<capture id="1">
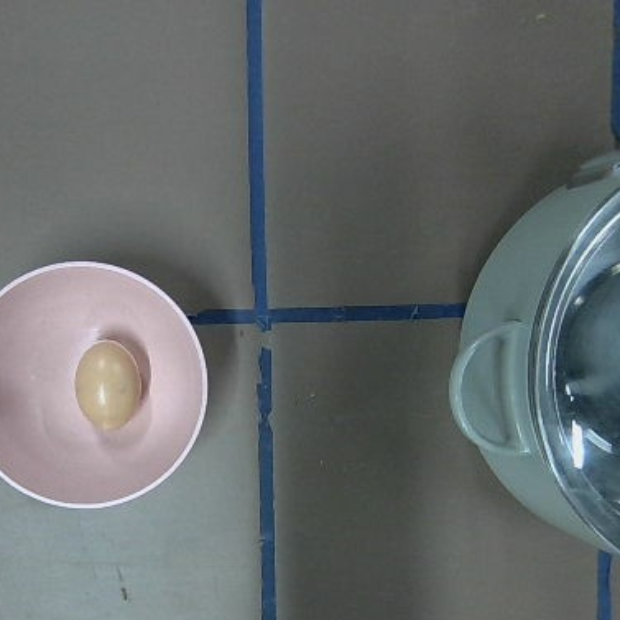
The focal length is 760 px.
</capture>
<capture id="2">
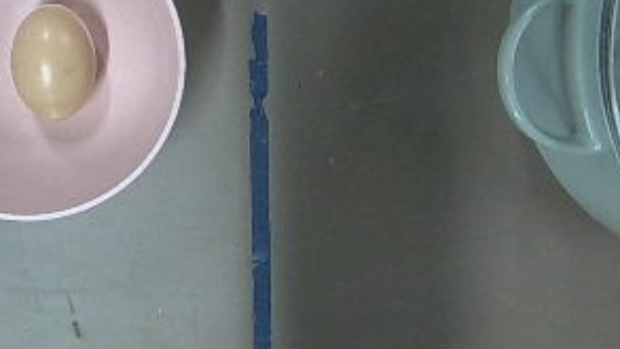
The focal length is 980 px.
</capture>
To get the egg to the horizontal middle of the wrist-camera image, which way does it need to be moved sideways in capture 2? Right
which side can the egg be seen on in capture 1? Left
